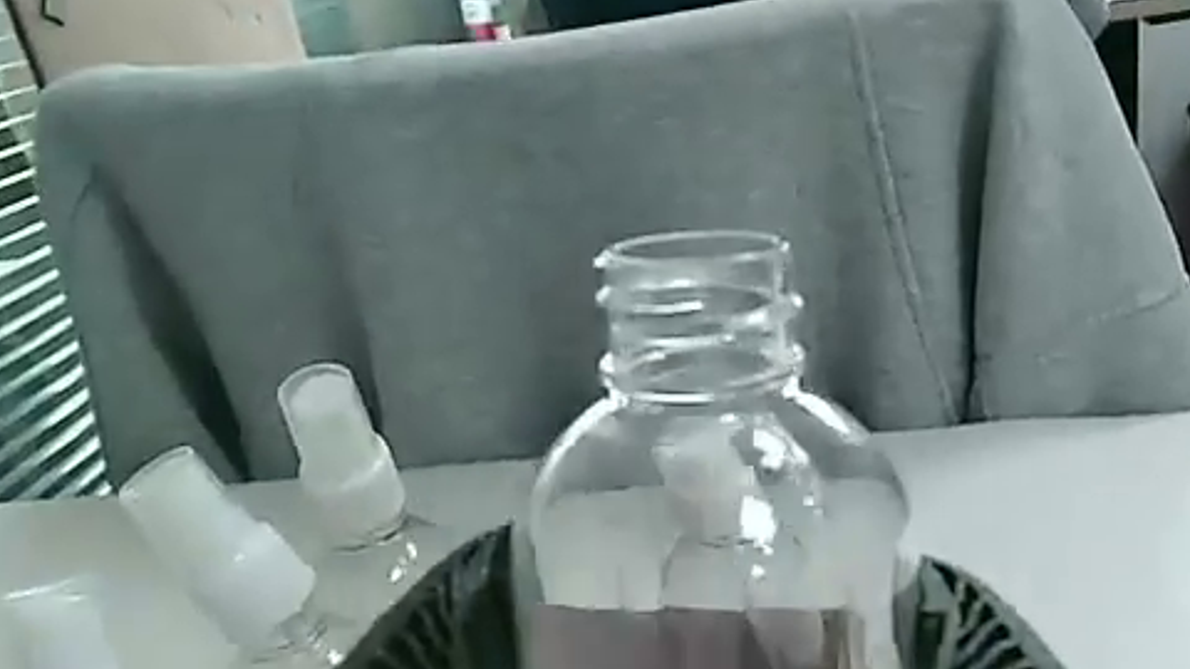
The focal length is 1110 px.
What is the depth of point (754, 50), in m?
0.452
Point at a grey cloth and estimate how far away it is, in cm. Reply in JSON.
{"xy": [397, 214], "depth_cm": 47.6}
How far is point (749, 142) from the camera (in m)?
0.460
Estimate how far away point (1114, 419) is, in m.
0.515
